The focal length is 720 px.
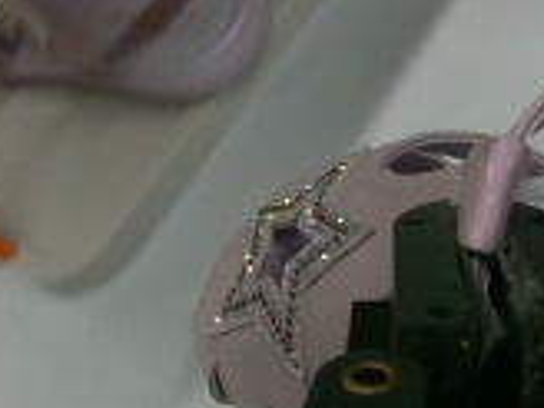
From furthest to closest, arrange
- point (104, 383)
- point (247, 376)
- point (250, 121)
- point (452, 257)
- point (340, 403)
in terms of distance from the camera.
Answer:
point (250, 121) → point (104, 383) → point (247, 376) → point (452, 257) → point (340, 403)

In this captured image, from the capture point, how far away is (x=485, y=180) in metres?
0.10

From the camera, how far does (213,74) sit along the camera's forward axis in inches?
9.60

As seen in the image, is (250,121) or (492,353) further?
(250,121)

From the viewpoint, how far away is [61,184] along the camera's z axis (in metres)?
0.27

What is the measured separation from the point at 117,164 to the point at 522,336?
20.1 cm

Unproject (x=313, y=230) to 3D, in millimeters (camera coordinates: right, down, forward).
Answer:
(9, 5, 150)

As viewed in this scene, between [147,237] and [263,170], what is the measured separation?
0.04m

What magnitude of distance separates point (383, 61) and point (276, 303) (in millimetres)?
127

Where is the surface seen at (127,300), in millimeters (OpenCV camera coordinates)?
(-44, 30, 240)

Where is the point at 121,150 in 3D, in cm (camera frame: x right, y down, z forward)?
(-5.1, -1.8, 26.4)

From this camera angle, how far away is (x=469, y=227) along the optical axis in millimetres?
99

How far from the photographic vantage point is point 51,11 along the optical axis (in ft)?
0.77

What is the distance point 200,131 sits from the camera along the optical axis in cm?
25.3

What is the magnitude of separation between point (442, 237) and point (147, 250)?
6.37 inches

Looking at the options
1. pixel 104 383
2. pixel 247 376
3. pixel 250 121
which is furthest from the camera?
pixel 250 121

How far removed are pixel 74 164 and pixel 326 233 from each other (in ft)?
0.49

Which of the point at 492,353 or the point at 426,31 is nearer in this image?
the point at 492,353

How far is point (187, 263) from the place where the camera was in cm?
23.7

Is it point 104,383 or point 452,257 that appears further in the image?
point 104,383

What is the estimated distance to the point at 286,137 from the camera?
0.810 ft

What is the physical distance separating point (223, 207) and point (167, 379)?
0.06 m

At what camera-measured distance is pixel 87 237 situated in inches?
9.70
